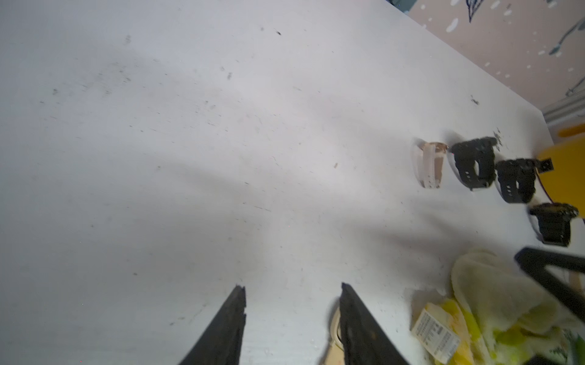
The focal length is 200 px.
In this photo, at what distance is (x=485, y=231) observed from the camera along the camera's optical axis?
1.069 ft

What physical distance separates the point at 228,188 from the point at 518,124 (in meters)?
0.718

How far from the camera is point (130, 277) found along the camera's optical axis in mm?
149

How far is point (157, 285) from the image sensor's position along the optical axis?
153 millimetres

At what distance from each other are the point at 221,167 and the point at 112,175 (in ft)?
0.275

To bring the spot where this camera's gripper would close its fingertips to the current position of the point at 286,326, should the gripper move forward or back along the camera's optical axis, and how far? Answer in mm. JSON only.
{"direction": "forward", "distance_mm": 82}

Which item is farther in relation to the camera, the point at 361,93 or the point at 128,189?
the point at 361,93

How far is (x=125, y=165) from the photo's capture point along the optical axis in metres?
0.169

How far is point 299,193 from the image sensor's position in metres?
0.222

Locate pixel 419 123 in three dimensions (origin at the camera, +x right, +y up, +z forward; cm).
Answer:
(21.9, 8.8, 35.0)

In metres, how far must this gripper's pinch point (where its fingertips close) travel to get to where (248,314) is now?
0.099

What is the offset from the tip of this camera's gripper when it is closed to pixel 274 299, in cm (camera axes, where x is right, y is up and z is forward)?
(-1.5, -4.9, 8.5)

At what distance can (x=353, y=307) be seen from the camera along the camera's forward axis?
0.078 metres

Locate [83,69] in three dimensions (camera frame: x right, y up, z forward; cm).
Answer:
(-18.2, 8.9, 18.0)

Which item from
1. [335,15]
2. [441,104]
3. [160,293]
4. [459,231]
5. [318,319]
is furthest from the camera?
[441,104]

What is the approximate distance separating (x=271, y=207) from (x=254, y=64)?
0.553 feet

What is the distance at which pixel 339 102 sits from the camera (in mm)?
291

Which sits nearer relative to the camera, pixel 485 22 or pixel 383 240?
pixel 383 240

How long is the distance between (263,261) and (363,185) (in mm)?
150

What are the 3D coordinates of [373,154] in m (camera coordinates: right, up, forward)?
(0.113, 0.031, 0.283)

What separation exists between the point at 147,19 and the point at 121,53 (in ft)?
0.170

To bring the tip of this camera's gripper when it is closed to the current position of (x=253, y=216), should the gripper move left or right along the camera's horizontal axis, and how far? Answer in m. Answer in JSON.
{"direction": "left", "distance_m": 0.036}

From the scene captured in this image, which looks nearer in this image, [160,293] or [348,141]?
[160,293]

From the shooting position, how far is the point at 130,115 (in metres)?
0.183

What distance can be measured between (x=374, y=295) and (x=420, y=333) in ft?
0.188

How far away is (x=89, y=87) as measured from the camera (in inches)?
6.99

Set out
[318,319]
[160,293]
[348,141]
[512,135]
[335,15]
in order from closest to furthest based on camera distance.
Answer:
[160,293], [318,319], [348,141], [335,15], [512,135]
